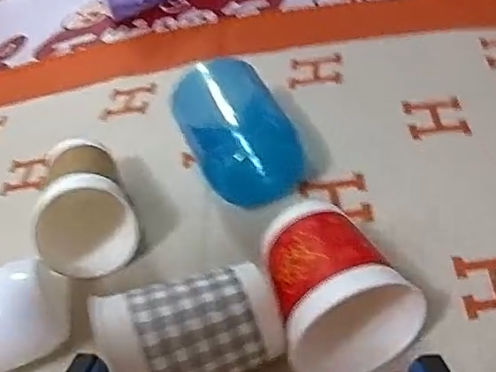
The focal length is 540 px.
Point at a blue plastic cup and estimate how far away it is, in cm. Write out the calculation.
Position in the image: (248, 152)
Endpoints: (193, 157), (280, 107)
Apparent size = √((280 - 193)² + (157 - 107)²) = 100 px
Actual size ≈ 6.8 cm
Depth = focal length · actual size / apparent size = 540 · 6.8 / 100 = 36.7 cm
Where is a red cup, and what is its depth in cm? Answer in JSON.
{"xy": [351, 288], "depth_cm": 23.5}
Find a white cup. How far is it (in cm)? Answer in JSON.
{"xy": [12, 312], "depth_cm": 29.2}
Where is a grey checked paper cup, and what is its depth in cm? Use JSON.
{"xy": [184, 339], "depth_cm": 24.8}
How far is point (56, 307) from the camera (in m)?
0.313
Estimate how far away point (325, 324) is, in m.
0.253
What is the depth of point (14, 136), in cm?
49.4
